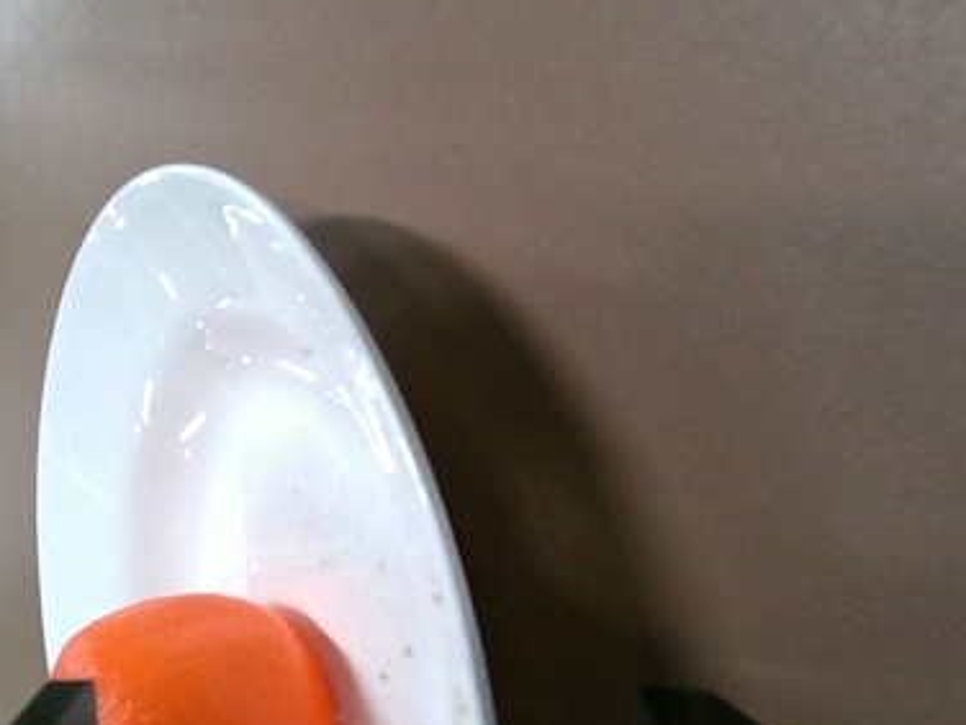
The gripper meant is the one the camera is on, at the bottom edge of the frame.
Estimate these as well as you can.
lateral correction for the plate at x=229, y=451: Left.
TCP to the plate at x=229, y=451 along tool axis: 0.094 metres.
Cam view up-or-down from the gripper's centerline for the plate at x=229, y=451: Up.
